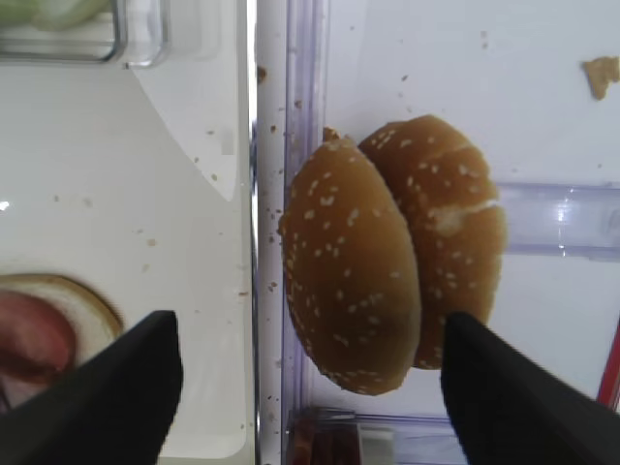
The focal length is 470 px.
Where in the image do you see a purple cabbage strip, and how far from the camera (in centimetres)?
no purple cabbage strip in this image
Where in the image can you see any bun halves?
396,252
